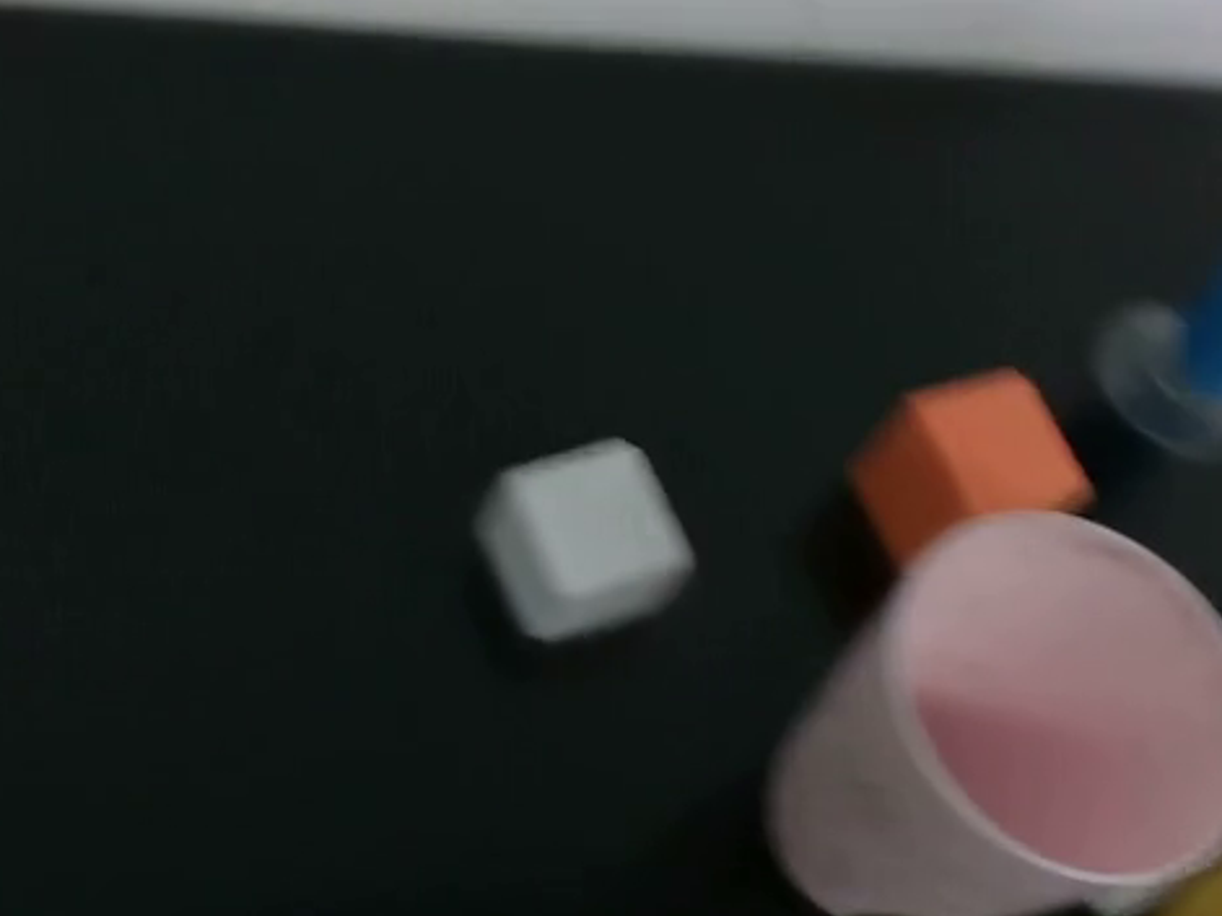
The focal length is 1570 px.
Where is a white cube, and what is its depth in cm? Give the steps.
Location: (585, 535)
Edge pixels: (493, 582), (667, 501)
Size in pixels = sqrt((667 - 493)**2 + (582 - 501)**2) = 192 px
Actual size ~ 4.8 cm
Distance = focal length * actual size / size in pixels = 1570 * 4.8 / 192 = 39.2 cm
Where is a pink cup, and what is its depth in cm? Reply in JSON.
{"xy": [1028, 725], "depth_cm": 34.8}
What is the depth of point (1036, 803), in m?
0.35
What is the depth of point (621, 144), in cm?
48.1
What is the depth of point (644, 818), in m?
0.37
